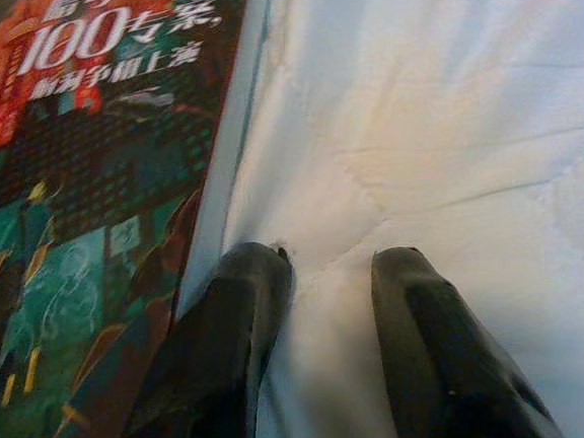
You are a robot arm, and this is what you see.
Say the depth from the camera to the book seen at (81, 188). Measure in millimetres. 113
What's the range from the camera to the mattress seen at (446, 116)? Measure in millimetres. 114
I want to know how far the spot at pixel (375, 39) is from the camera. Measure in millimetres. 129
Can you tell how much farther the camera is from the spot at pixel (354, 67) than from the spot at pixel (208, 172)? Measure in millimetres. 23
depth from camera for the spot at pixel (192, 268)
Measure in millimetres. 94
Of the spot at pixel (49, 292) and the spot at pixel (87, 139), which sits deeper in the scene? spot at pixel (87, 139)
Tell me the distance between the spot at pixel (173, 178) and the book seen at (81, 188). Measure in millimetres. 29
